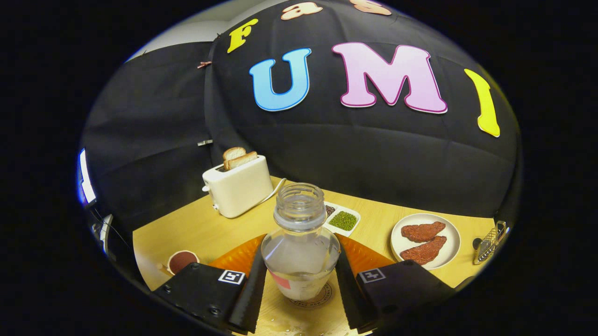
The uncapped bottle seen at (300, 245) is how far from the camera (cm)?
I'd estimate 9.7 centimeters.
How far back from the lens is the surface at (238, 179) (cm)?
43.9 centimeters from the camera.
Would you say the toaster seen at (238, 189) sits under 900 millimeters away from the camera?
yep
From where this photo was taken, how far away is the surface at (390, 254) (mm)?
241 millimeters.
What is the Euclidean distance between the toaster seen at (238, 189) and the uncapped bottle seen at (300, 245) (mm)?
Best guess: 402 millimeters.
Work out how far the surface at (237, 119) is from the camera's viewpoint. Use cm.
79.2 centimeters.
